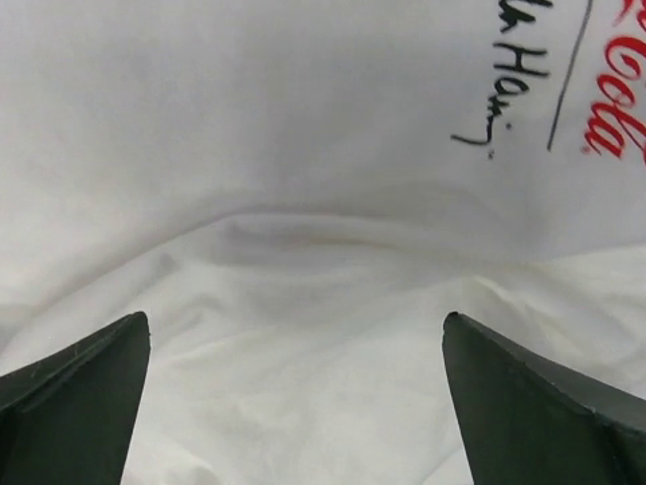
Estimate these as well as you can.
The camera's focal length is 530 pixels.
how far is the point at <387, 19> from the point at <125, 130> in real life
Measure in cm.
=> 8.5 centimetres
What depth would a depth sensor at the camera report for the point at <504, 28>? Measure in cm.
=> 13.9 centimetres
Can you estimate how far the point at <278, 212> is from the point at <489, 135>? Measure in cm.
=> 6.9 centimetres
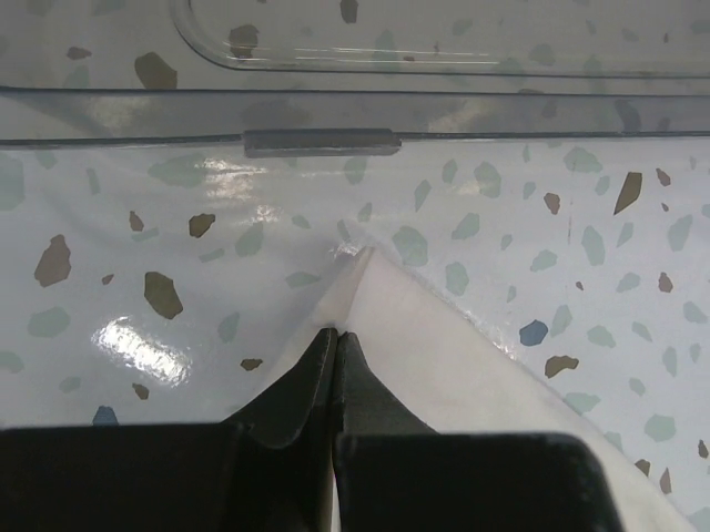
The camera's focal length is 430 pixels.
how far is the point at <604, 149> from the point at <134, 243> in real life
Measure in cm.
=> 22.7 centimetres
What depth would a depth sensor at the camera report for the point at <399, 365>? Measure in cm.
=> 19.6 centimetres
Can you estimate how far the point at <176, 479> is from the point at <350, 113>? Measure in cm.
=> 18.3 centimetres
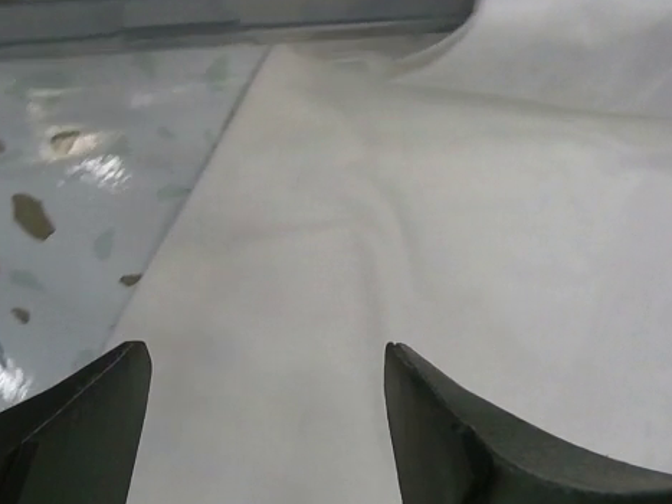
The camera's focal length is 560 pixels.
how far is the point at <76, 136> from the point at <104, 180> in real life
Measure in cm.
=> 2.1 centimetres
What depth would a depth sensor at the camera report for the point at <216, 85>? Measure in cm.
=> 24.5 centimetres
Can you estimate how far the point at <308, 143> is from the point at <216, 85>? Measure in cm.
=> 4.8 centimetres
